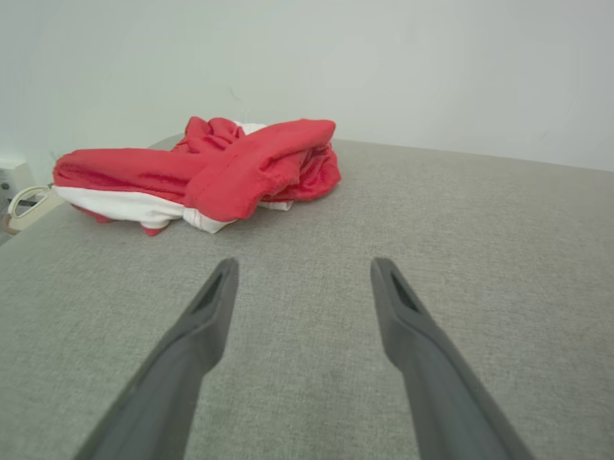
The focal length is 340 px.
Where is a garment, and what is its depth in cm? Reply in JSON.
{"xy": [228, 171], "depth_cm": 24.2}
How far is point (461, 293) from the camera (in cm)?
21.4
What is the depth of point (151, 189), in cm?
26.5
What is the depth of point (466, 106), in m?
0.56
